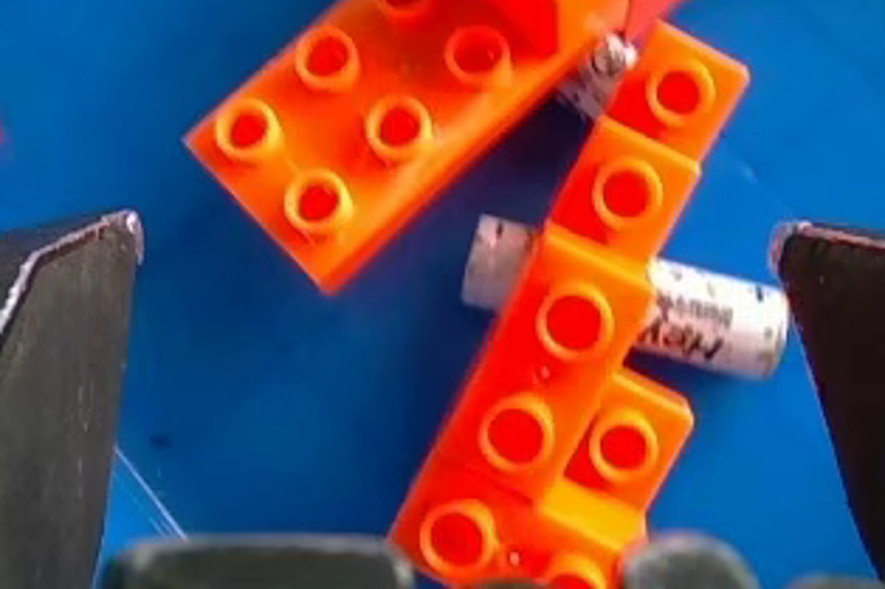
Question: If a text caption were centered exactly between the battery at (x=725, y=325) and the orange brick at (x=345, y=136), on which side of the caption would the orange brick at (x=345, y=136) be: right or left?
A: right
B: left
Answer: B

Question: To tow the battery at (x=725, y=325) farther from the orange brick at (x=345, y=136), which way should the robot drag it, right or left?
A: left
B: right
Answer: B

